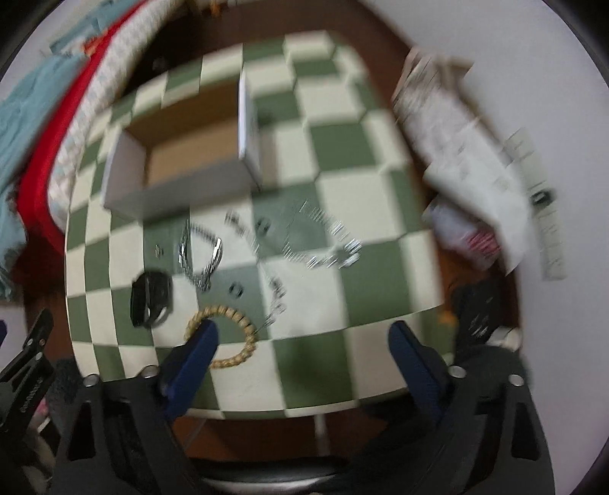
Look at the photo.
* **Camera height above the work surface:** 9.0 inches
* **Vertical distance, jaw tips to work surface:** 3.8 inches
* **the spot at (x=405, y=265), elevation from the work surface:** 0.0 inches
